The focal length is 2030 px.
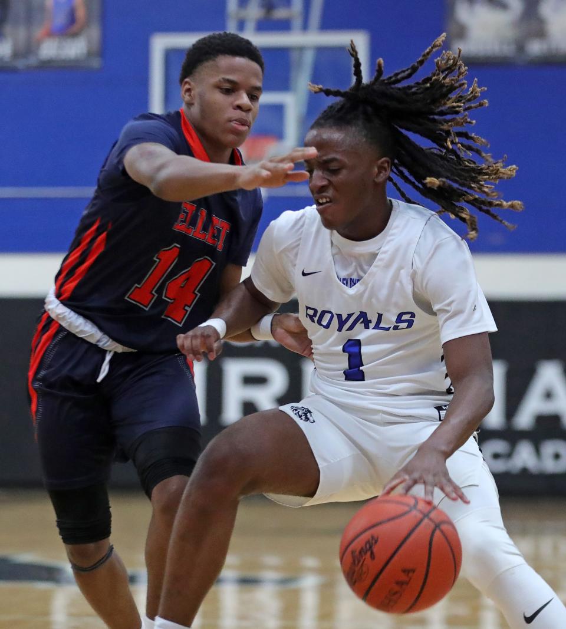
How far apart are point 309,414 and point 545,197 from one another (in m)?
16.1

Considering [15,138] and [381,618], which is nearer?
[381,618]

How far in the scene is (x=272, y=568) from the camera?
12258 millimetres

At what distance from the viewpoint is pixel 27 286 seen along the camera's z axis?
21953 mm

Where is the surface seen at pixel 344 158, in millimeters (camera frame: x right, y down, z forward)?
(215, -543, 7062)

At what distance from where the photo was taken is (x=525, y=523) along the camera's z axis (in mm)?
15852

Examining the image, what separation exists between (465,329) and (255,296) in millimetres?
1715

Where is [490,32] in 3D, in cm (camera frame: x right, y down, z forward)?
(232, -316, 2270)

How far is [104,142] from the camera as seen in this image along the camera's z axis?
2366 cm

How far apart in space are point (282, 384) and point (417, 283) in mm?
10812

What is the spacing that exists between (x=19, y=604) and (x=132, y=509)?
6612 millimetres

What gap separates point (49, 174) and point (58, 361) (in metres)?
15.8

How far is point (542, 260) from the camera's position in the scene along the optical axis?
2158 centimetres

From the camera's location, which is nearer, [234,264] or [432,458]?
[432,458]

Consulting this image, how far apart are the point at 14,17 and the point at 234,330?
16.4m

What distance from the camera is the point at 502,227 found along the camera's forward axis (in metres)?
23.0

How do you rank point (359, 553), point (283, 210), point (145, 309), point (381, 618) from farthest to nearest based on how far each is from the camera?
point (283, 210), point (381, 618), point (145, 309), point (359, 553)

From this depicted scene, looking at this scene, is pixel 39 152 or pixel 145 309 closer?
pixel 145 309

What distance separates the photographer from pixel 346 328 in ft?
24.1

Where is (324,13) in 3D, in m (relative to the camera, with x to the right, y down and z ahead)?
(0.48, -3.45, 23.25)

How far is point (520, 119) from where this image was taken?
23.0m

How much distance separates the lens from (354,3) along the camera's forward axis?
23266 millimetres

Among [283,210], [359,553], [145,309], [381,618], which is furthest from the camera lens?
[283,210]
